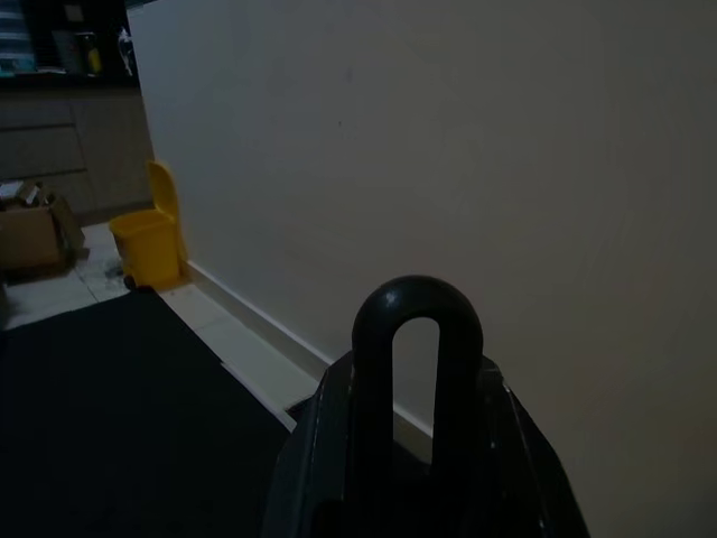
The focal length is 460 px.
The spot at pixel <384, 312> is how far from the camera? Around 8 cm.
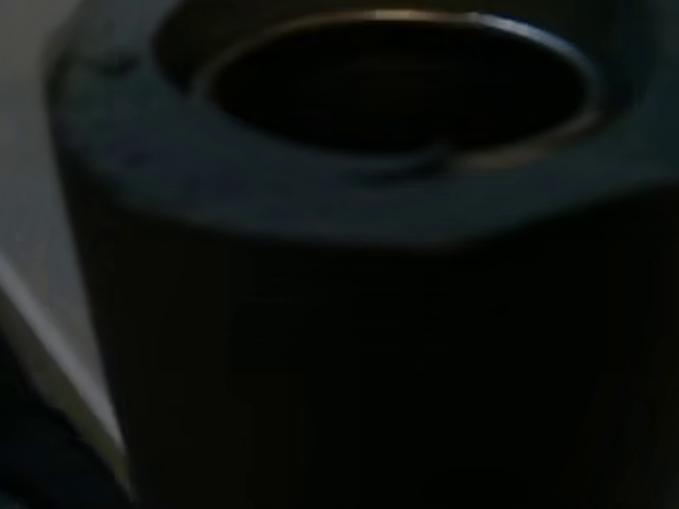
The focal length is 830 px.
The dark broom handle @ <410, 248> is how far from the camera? Around 6 cm.
